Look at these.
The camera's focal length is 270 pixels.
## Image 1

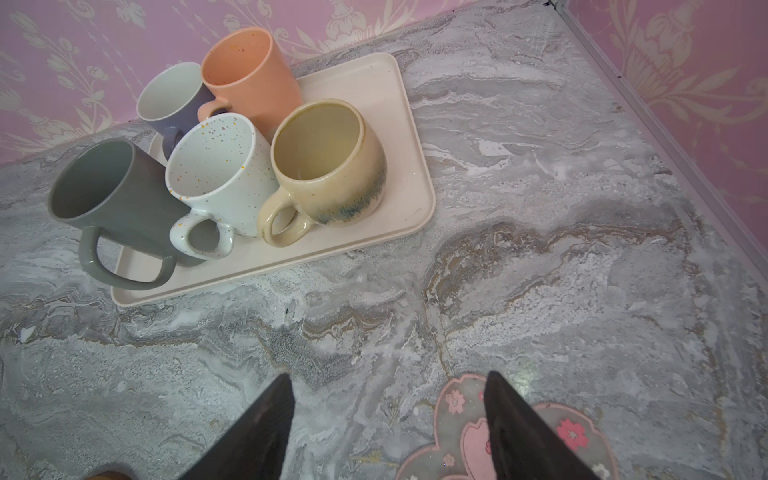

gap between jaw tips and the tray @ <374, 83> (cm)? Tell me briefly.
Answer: The distance from the fingertips to the tray @ <374, 83> is 37.1 cm.
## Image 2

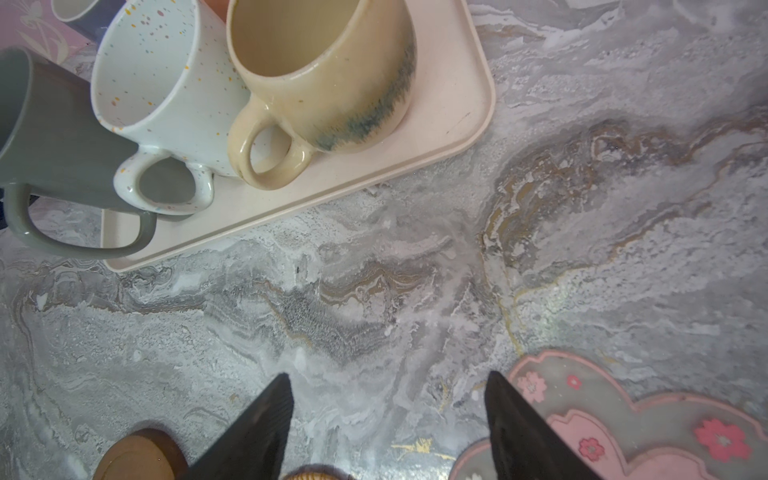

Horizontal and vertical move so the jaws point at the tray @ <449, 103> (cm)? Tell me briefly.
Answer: Centering the claw on the tray @ <449, 103> means moving it 4.8 cm right and 7.8 cm up.
